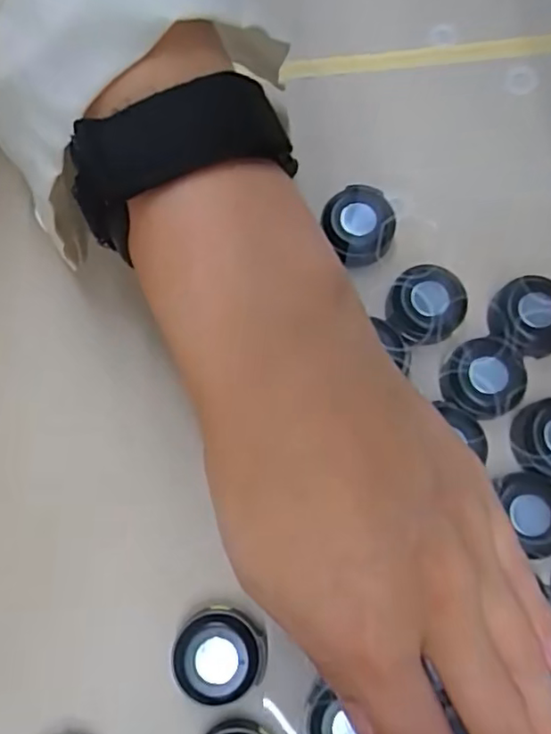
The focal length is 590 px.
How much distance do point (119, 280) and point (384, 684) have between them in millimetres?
169

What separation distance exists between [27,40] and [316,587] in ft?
0.517

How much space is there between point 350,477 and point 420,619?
0.043 meters

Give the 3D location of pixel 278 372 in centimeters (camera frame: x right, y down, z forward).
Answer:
(0.1, 0.1, 13.7)

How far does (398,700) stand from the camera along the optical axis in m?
0.156

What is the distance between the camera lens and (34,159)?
0.544 feet

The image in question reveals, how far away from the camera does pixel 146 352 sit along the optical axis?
0.230 meters

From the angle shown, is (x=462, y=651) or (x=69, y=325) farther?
(x=69, y=325)

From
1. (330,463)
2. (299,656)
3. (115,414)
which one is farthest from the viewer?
(115,414)

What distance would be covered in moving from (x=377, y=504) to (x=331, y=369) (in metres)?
0.037

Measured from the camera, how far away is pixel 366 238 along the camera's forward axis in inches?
8.89

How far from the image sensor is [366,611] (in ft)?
0.492

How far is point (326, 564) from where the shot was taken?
148 mm

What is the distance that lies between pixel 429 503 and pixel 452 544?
0.045 ft

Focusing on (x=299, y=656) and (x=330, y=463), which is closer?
(x=330, y=463)

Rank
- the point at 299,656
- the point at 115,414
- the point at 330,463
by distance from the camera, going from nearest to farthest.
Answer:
the point at 330,463, the point at 299,656, the point at 115,414

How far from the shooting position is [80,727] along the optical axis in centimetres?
19.8

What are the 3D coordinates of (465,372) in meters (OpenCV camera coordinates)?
(0.069, 0.002, 0.213)

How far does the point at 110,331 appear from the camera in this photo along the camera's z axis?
23.1 centimetres

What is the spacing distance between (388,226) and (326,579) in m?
0.137

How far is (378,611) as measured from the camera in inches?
5.91

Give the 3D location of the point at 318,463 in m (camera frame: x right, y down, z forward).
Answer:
(0.011, 0.024, 0.144)

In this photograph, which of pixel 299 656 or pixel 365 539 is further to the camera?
pixel 299 656
